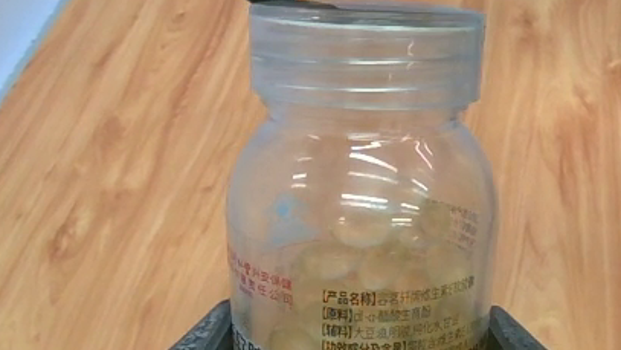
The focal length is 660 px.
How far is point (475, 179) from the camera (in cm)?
11.1
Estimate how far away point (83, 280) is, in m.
0.508
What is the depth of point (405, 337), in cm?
10.5
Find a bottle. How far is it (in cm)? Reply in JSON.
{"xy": [360, 191], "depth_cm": 9.9}
